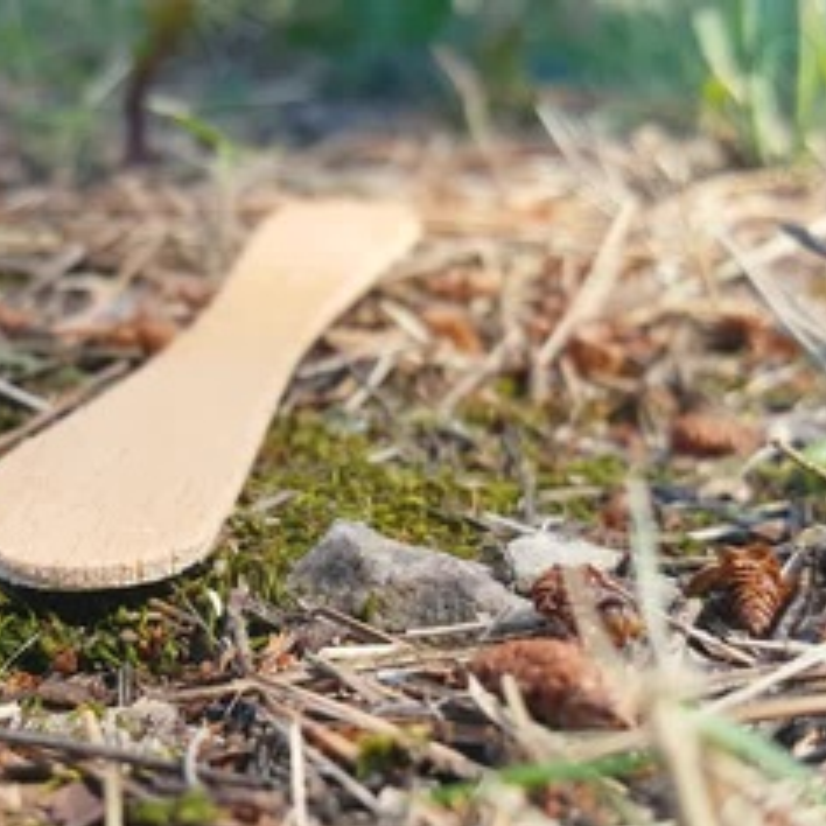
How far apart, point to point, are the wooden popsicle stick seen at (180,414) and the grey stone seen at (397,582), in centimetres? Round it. roughly 4 cm
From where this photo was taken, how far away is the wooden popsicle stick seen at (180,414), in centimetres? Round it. Roughly 26 cm.
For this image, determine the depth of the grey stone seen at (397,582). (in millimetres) 230 mm or so.
